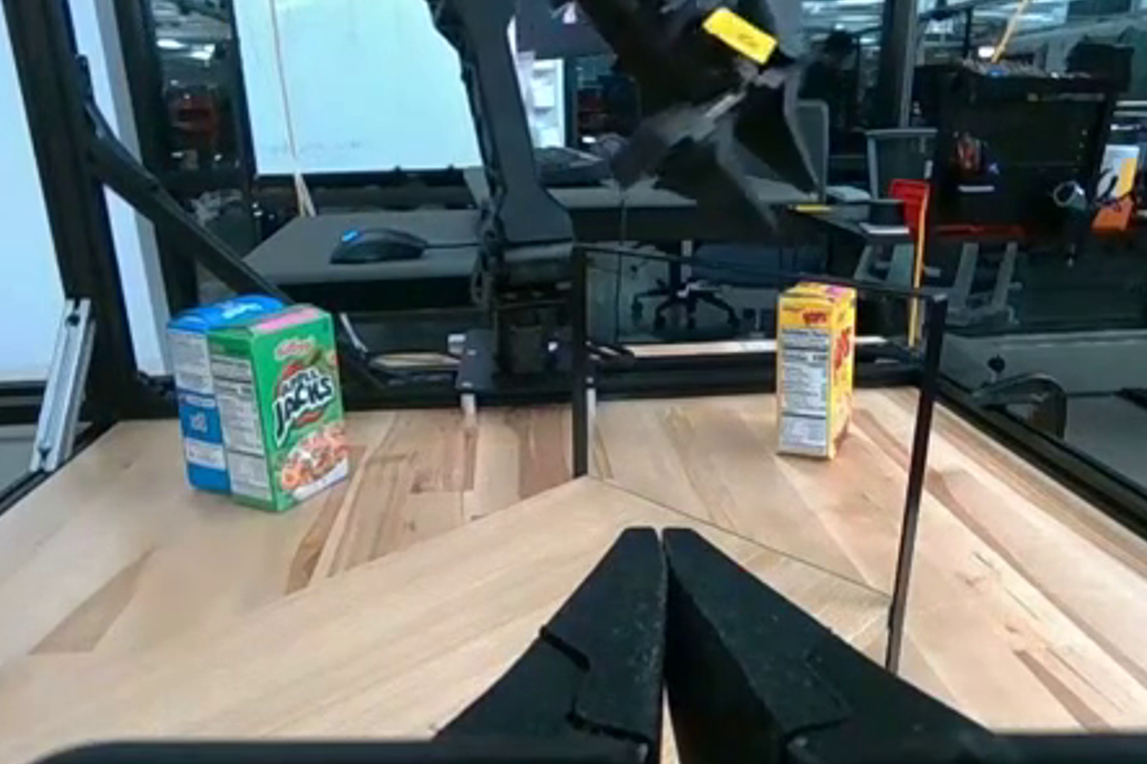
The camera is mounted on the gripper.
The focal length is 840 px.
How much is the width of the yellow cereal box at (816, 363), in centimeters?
That'd be about 5.8 centimeters.
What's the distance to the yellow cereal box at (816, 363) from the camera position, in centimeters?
It's about 60.6 centimeters away.
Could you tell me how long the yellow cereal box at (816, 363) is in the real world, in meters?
Somewhere around 0.130 meters.
